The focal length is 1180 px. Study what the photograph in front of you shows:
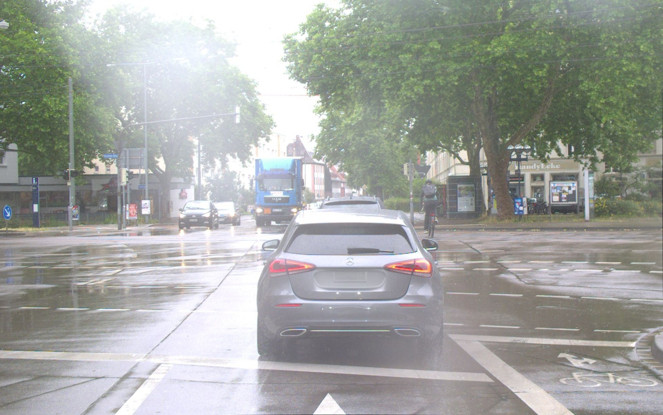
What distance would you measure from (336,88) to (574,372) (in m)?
50.0

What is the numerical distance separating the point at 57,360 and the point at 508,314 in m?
4.58

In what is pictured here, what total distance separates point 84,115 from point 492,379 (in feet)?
224

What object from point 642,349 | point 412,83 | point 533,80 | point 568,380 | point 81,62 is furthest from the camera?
point 81,62

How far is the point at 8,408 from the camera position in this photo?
29.4 feet

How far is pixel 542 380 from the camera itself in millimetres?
10267

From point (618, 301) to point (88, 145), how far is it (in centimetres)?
6403

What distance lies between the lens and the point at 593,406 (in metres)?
8.62

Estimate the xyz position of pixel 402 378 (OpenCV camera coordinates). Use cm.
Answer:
(64, 152, 1034)

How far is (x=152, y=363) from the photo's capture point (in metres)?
11.3

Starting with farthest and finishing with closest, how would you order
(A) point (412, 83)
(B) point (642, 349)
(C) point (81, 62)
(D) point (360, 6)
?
(C) point (81, 62) > (D) point (360, 6) > (A) point (412, 83) > (B) point (642, 349)

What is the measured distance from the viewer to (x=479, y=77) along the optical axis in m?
62.2

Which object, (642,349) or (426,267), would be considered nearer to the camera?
(426,267)

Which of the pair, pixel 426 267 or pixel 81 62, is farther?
pixel 81 62

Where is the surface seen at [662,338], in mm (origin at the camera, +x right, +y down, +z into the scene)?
(3734, 1500, 13273)

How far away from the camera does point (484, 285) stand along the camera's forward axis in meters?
10.4

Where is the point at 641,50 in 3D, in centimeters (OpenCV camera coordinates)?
(1425, -690, 5394)

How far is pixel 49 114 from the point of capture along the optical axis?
2958 inches

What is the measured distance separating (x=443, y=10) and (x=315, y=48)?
8.29 meters

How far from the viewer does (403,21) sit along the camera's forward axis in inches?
2326

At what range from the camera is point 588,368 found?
10890 mm

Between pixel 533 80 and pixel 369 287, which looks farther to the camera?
pixel 533 80

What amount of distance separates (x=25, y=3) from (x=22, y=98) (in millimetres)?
6566
